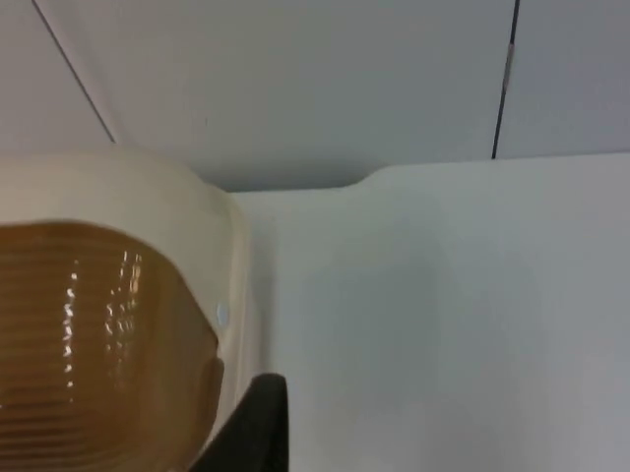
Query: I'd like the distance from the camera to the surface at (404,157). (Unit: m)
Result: Roughly 0.636 m.
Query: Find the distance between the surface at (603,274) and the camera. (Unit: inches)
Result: Somewhere near 20.9 in.
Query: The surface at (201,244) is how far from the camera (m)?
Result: It's about 0.378 m away.
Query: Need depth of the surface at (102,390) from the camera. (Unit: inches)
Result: Approximately 12.8 in.
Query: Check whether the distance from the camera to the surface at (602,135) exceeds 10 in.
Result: yes
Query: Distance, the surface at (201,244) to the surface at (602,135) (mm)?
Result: 426 mm or so.
